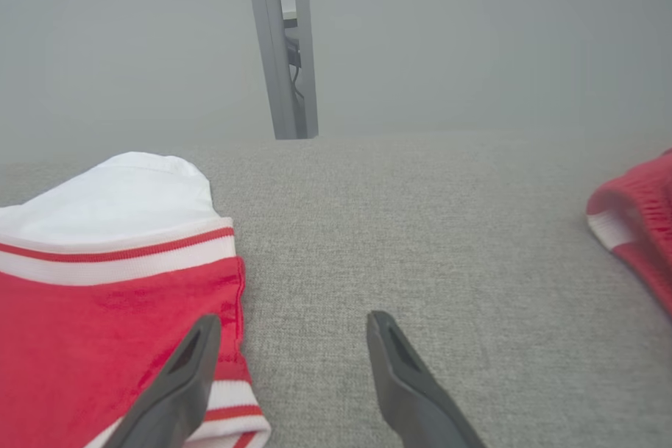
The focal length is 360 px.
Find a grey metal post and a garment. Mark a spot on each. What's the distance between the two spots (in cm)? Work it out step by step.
Grey metal post: pixel (280, 69), depth ≈ 50.6 cm
Garment: pixel (1, 329), depth ≈ 15.3 cm
Gap in the image plane ≈ 32.0 cm
Depth gap = 50.6 - 15.3 = 35.3 cm
Total distance = sqrt(gap in the image plane^2 + depth gap^2) = sqrt(32.0^2 + 35.3^2) = 47.6 cm
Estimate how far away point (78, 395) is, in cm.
12.7
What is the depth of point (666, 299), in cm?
13.0
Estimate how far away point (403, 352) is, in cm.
9.1
